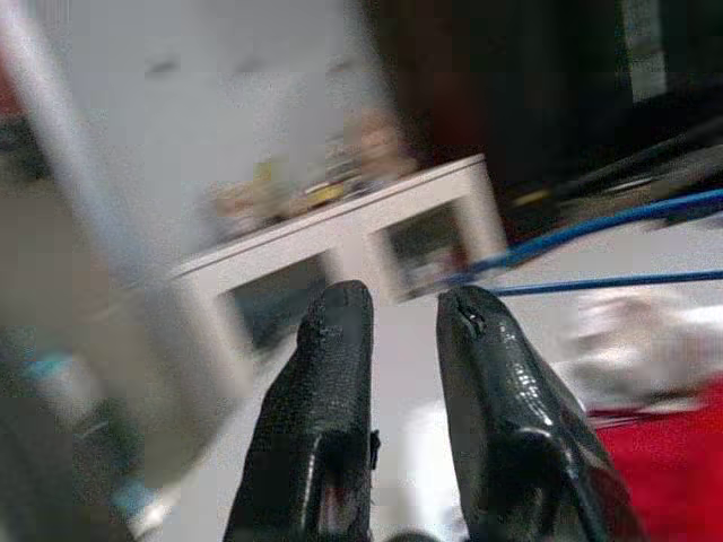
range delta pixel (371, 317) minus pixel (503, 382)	2 cm
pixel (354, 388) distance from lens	6 cm
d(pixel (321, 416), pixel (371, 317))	3 cm
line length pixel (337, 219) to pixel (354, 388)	96 cm
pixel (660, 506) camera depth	21 cm
